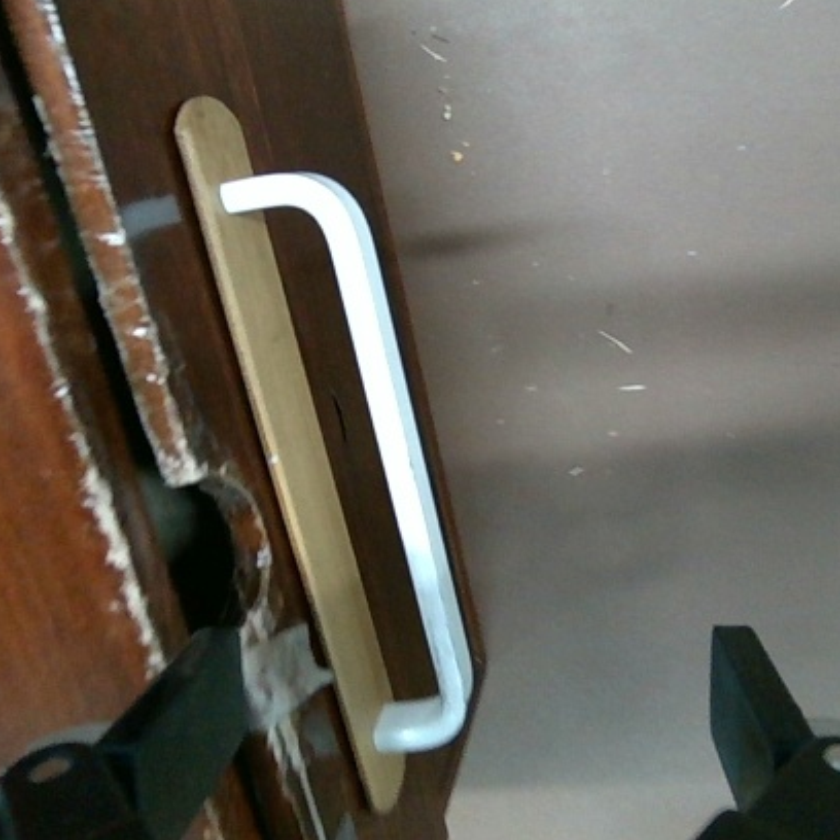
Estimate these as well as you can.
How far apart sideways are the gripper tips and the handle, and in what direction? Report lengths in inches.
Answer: 0.9 inches left
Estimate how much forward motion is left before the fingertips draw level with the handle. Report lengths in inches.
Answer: 1.8 inches
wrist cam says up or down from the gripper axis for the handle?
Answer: down
